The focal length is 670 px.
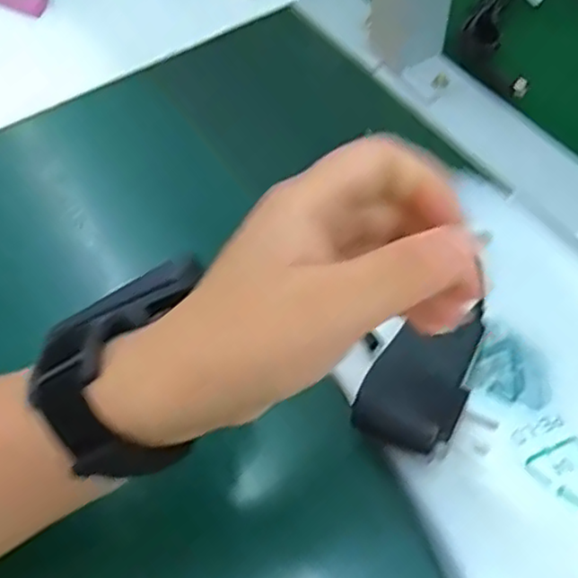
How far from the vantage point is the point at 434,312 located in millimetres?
236

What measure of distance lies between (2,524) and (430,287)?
189mm

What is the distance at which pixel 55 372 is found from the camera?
0.754ft

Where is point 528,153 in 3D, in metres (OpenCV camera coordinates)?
(0.161, -0.092, 0.453)

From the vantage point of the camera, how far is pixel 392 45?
0.482 metres

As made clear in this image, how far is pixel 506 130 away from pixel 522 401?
0.681ft

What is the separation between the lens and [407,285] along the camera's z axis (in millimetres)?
203

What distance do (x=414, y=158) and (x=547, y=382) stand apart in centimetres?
17.5

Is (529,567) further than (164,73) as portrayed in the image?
No

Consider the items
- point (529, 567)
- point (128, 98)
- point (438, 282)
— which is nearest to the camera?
point (438, 282)

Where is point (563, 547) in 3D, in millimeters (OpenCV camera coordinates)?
(119, 112, 304)

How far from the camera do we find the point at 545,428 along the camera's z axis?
32.8 cm

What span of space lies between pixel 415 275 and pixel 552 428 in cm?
16.7

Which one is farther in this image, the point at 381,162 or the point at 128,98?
the point at 128,98

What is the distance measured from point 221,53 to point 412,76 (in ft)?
0.508

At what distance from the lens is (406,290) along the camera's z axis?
8.01 inches

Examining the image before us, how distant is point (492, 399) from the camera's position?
33.6 centimetres

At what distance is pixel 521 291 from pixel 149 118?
0.314 metres

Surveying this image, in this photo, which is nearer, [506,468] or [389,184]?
[389,184]

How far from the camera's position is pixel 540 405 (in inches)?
13.18

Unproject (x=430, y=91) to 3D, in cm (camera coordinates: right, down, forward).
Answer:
(10.2, -14.3, 48.0)

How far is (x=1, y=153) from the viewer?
474 millimetres

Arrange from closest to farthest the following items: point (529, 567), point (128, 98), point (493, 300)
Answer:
1. point (529, 567)
2. point (493, 300)
3. point (128, 98)
